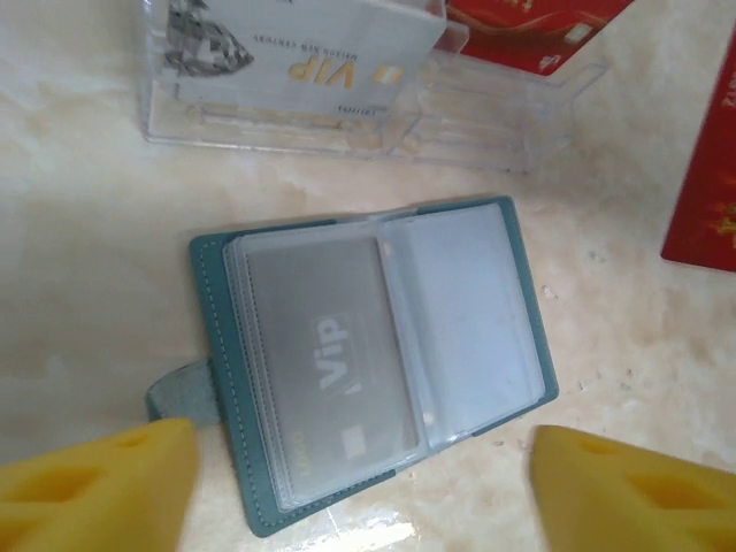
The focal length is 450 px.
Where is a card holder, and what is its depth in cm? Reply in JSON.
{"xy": [376, 339], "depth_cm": 17.5}
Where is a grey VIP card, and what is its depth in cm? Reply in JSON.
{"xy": [326, 330], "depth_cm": 16.6}
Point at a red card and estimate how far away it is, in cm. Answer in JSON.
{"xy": [702, 238], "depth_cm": 13.4}
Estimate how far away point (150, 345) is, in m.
0.146
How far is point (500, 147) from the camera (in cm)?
24.5
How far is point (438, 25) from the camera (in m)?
0.160
